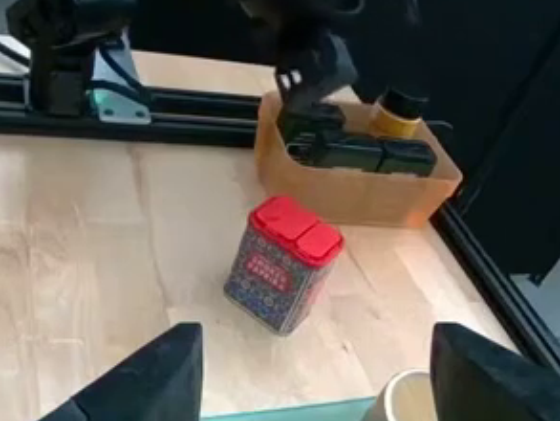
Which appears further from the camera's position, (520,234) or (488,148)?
(520,234)

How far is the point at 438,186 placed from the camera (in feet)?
1.944

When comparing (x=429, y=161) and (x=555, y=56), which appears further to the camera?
(x=555, y=56)

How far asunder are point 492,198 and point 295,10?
1.388 meters

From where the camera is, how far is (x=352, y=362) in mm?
472

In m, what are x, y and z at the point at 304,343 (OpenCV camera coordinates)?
(0.019, 0.102, 0.471)

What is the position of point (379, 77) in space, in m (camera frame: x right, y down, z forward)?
(0.219, -0.293, 1.401)

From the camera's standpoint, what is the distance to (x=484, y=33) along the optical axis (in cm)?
136.6

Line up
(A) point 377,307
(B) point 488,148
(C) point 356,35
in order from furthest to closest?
(B) point 488,148
(C) point 356,35
(A) point 377,307

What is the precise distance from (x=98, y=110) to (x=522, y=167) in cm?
133.6

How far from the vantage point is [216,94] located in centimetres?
68.1

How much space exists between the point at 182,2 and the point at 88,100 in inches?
36.00

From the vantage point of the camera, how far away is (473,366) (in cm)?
8.7

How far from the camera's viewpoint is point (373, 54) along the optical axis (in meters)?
1.363

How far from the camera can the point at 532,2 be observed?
52.55 inches

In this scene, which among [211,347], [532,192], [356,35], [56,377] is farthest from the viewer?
[532,192]

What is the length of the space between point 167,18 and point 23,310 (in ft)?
3.822

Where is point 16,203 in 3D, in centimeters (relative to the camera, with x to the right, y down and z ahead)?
(-21.2, -0.5, 49.1)

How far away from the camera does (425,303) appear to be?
54.9 centimetres

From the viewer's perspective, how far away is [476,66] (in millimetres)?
1418

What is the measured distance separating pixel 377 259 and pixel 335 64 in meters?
0.211

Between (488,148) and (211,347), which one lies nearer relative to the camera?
(211,347)

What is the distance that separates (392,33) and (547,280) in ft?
3.991
